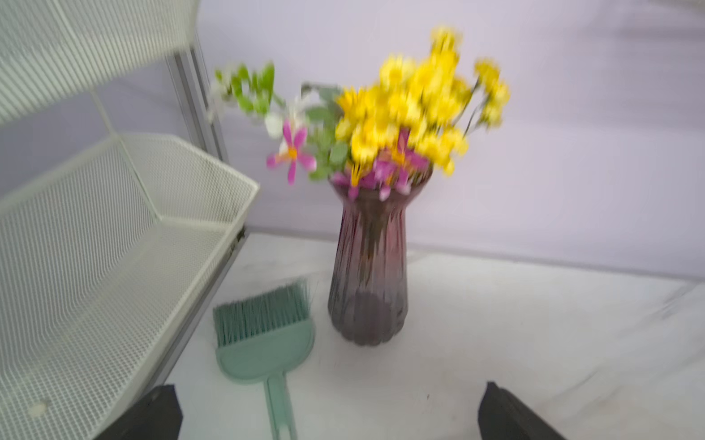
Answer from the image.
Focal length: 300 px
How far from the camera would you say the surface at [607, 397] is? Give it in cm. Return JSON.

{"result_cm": 33.5}

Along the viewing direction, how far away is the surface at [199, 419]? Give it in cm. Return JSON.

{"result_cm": 30.6}

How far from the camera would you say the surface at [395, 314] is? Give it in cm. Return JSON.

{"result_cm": 36.8}

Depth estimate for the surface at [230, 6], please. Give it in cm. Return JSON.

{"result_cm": 37.8}

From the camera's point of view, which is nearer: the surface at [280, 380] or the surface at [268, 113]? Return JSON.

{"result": "surface at [268, 113]"}

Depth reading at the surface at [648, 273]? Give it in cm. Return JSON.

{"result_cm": 48.1}

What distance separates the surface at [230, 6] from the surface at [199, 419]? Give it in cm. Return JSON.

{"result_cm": 45.1}

